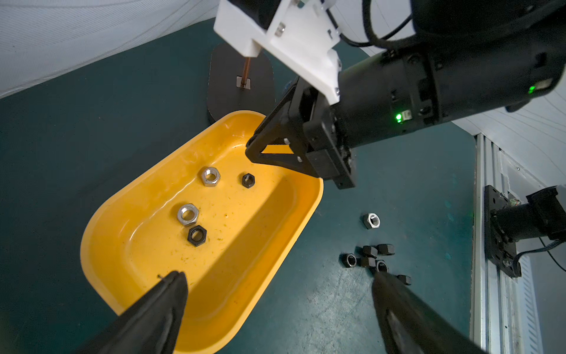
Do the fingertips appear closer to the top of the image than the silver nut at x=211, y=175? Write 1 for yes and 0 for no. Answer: 0
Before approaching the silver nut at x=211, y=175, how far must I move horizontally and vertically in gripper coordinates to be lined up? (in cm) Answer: Left 9.8 cm; down 4.4 cm
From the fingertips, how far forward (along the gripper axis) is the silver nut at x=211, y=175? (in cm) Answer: 18.9 cm
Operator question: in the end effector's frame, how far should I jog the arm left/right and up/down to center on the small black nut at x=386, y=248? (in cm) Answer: Right 16.6 cm; down 15.2 cm
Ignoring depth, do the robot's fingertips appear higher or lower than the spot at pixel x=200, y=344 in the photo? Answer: Higher
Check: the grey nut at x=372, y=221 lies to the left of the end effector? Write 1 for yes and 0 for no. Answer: 0
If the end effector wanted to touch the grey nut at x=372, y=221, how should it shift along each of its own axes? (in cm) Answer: Right 16.2 cm; down 14.3 cm; forward 21.1 cm
